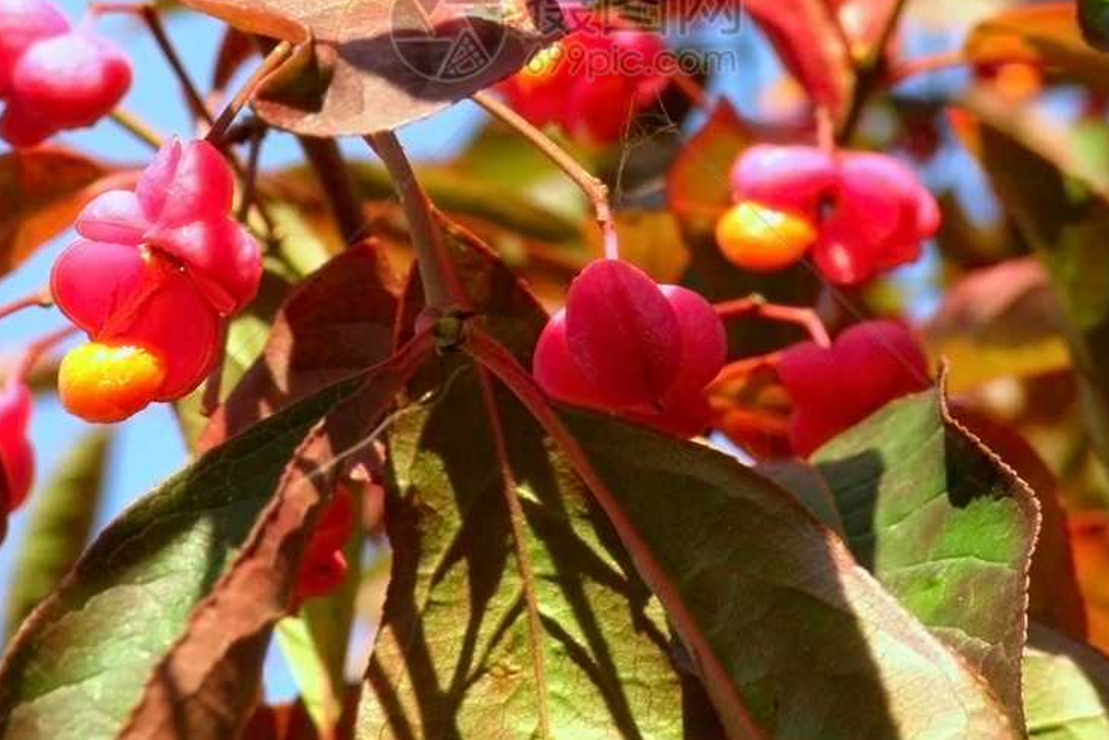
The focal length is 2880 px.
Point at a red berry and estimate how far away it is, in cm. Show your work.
Location: (162, 267)
Edges: (127, 413), (192, 138)
Span in pixels = sqrt((192 - 127)^2 + (413 - 138)^2) = 283 px
Real span: about 1.6 cm
Distance = focal length * real span / span in pixels = 2880 * 1.6 / 283 = 16.3 cm
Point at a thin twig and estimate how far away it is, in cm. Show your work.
Location: (559, 162)
Edges: (483, 90), (616, 254)
Span in pixels = sqrt((616 - 483)^2 + (254 - 90)^2) = 211 px
Real span: about 1.3 cm
Distance = focal length * real span / span in pixels = 2880 * 1.3 / 211 = 17.7 cm
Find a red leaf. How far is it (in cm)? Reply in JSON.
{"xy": [354, 24], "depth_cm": 14.8}
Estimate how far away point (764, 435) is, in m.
0.20
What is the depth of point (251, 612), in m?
0.15
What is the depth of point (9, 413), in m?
0.20
